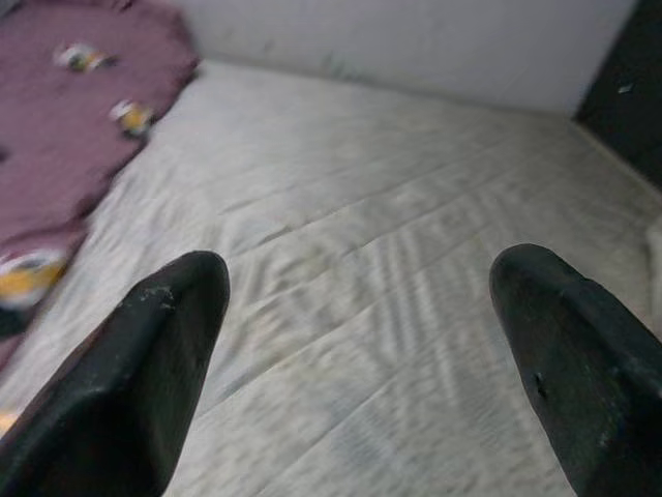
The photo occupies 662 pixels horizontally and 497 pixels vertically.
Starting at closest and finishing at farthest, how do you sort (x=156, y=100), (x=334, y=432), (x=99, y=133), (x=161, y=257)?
1. (x=334, y=432)
2. (x=161, y=257)
3. (x=99, y=133)
4. (x=156, y=100)

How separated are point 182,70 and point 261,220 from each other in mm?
552

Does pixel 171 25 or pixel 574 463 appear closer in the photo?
pixel 574 463

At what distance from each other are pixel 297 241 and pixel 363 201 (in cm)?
17.6

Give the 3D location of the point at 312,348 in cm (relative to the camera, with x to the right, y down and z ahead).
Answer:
(-2.4, 11.8, 50.4)

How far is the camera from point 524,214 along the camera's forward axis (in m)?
0.821

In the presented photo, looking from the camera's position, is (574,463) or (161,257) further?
(161,257)

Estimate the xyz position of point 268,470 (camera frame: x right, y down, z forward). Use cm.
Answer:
(-6.0, 20.7, 39.2)

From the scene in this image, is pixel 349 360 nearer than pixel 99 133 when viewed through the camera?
Yes

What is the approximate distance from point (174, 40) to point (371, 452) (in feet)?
3.447

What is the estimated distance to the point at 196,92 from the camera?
38.99 inches

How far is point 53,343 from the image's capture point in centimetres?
46.0

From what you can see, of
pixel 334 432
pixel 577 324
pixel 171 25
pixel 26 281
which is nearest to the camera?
pixel 577 324

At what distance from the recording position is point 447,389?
1.600 ft

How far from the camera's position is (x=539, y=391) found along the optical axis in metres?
0.082

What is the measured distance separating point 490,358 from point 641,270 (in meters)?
0.423

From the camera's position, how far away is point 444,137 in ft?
3.346

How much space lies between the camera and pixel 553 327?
75 mm

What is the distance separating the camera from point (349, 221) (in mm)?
710

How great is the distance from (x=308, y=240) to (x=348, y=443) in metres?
0.319

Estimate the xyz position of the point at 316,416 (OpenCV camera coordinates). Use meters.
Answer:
(-0.017, 0.175, 0.439)

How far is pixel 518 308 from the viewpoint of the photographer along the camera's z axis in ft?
0.288
